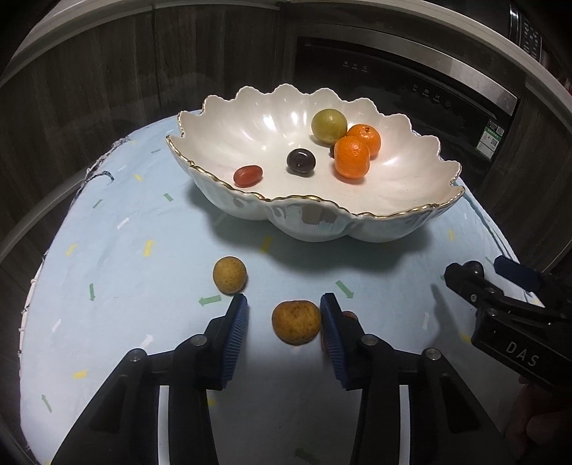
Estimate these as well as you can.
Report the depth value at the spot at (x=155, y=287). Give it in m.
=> 0.135 m
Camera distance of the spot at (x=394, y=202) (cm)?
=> 19.6 cm
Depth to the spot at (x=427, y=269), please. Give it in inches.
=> 6.3 in
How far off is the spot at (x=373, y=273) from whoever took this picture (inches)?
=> 6.1 in
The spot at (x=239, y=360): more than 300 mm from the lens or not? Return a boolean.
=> false
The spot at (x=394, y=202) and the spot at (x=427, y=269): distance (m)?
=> 0.075 m
